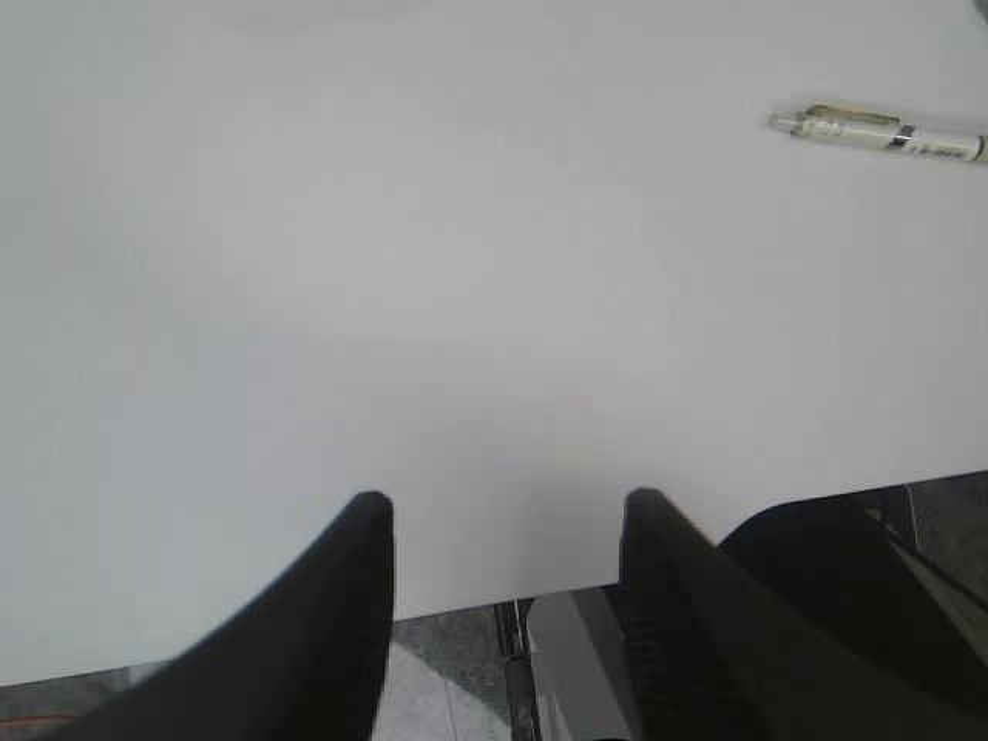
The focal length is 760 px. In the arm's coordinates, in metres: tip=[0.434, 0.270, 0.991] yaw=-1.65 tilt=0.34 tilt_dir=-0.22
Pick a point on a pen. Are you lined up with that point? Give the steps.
Pen: pixel (831, 124)
Spot straight below the gripper: (477, 400)
Gap right in the picture ≈ 0.156 m
Gap up in the picture ≈ 0.125 m
Picture right, in the arm's axes = (cos(yaw), sin(yaw)) = (cos(-1.65), sin(-1.65)) = (-0.079, -0.997)
Picture up, in the arm's axes = (-sin(yaw), cos(yaw)) = (0.997, -0.079)
Move = gap right × picture right + gap up × picture up = 0.156 × (-0.079, -0.997) + 0.125 × (0.997, -0.079) = (0.112, -0.165) m
Goal = tip + move = (0.434, 0.270) + (0.112, -0.165) = (0.546, 0.105) m
Distance to move = √(0.112² + (-0.165)²) = 0.199 m
Lined up (within 0.02 m)? 0.199 ≥ 0.02, so no
